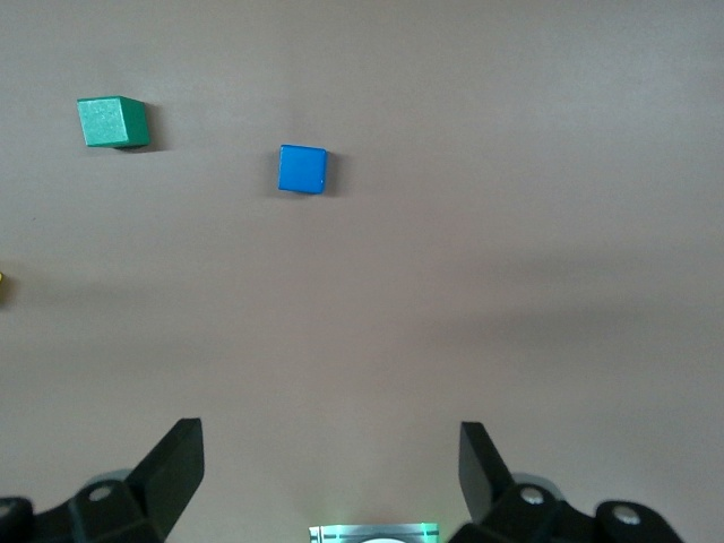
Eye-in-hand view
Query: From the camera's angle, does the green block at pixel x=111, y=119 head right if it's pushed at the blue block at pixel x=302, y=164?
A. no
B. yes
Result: B
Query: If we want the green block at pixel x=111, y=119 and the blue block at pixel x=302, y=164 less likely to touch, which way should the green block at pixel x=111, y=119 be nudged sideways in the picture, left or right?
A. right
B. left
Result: B
